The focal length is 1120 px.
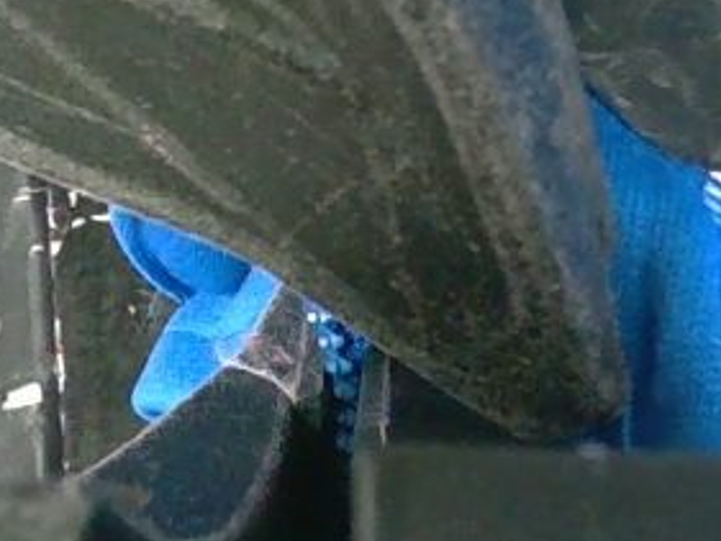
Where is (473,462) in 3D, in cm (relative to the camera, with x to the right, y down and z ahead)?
(0.4, 0.6, 3.5)

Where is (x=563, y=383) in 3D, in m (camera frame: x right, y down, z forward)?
(0.014, 0.008, 0.077)

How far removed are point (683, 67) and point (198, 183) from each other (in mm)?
38

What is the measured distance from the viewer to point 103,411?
0.264 meters

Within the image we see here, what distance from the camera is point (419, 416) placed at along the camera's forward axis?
0.091 metres

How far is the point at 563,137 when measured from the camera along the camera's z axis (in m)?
0.064

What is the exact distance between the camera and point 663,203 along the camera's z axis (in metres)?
0.097

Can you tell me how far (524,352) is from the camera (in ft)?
0.245

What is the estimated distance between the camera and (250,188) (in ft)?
0.253

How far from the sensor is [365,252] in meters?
0.076

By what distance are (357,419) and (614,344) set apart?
0.025 meters

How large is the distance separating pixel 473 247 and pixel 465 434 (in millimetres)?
25

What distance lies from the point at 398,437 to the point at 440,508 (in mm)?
54

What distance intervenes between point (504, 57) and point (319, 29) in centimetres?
1.0

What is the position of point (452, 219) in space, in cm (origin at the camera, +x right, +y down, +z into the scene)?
(0.6, -0.3, 6.6)

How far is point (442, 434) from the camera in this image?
0.290 ft

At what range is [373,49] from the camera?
0.058 metres
